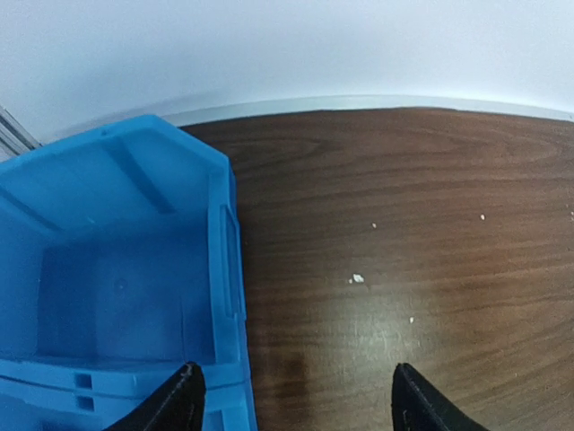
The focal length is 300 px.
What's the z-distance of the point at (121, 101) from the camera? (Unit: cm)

About 28.9 centimetres.

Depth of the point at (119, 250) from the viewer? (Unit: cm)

Around 24.6 centimetres.

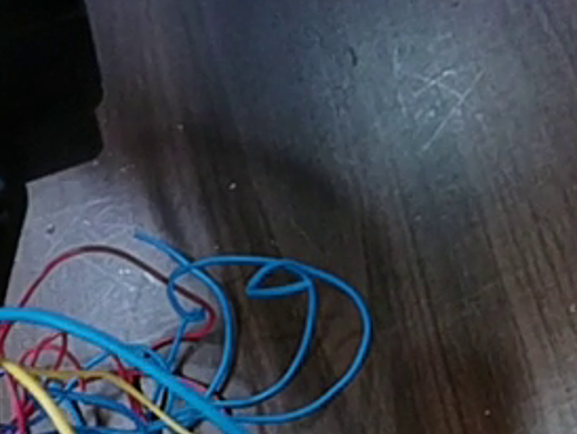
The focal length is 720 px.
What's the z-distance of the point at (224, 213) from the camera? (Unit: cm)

About 25.3 centimetres.

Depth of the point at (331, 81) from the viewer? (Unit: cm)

Around 25.9 centimetres.

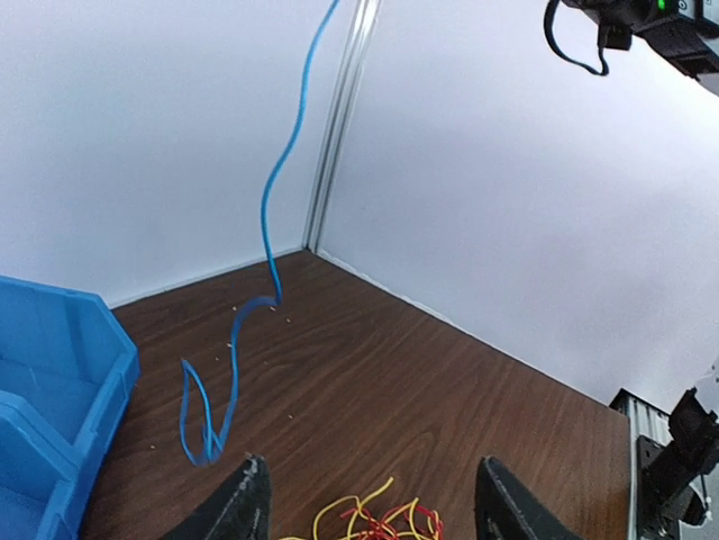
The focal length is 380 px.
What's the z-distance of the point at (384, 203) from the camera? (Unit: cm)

About 72.6 centimetres.

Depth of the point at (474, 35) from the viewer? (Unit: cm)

Around 55.0 centimetres.

